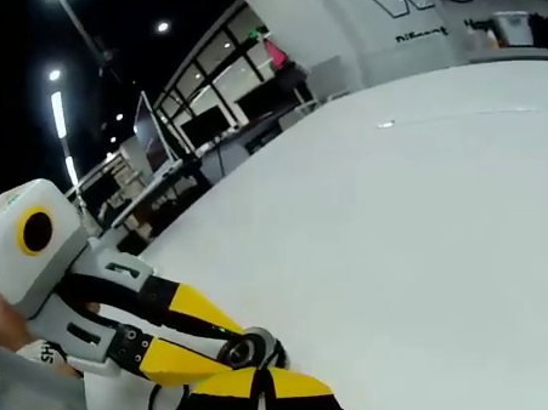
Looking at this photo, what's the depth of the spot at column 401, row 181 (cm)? about 23.8 cm
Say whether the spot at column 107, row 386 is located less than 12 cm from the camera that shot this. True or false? false
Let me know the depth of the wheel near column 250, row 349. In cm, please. about 12.1 cm
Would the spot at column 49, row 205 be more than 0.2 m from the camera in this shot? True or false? false
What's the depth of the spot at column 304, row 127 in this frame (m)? about 0.718 m
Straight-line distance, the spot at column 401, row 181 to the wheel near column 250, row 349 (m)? about 0.211 m
